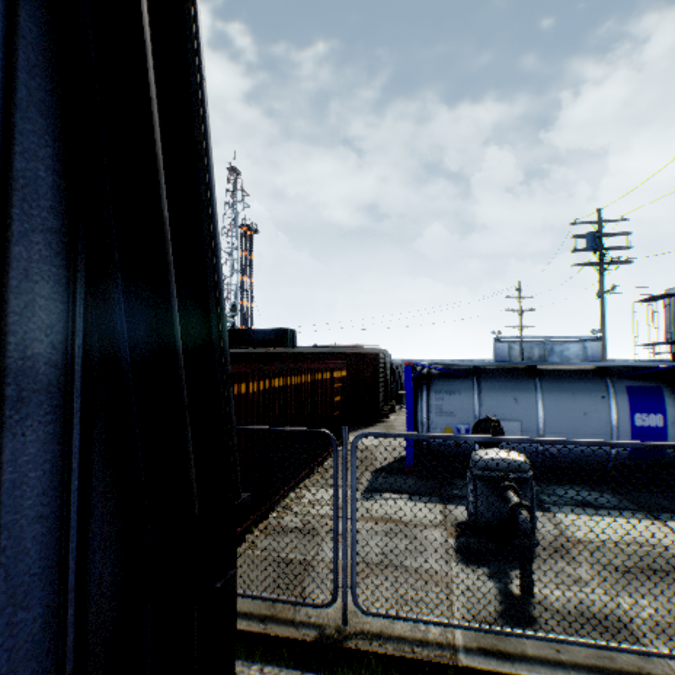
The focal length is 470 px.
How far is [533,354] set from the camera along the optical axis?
57.9m

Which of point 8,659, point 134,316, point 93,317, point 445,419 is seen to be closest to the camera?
point 8,659

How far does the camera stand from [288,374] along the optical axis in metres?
10.4

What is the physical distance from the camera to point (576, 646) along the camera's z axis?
5.11m

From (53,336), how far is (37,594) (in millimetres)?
1107

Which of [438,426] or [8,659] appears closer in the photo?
[8,659]

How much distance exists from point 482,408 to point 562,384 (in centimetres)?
206

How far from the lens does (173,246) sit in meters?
2.77

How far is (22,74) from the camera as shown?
6.07 ft

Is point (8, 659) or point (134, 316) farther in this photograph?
point (134, 316)

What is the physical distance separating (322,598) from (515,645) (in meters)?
2.22

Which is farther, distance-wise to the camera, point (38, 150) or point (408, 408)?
point (408, 408)

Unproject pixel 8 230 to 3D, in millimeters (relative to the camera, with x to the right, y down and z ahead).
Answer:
(-1334, -432, 1774)

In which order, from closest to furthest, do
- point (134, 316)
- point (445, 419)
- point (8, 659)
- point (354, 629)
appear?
1. point (8, 659)
2. point (134, 316)
3. point (354, 629)
4. point (445, 419)

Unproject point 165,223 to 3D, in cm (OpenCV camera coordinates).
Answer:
(-104, -68, 271)

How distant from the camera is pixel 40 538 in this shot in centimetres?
191

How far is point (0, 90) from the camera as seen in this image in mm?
1748

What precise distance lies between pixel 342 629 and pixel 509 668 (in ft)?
5.60

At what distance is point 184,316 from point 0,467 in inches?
52.5

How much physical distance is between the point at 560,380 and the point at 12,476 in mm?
12834

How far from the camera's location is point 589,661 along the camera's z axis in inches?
192

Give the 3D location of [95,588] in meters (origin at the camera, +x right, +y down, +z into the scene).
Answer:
(-1.22, 1.26, 2.25)

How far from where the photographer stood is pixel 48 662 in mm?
1953
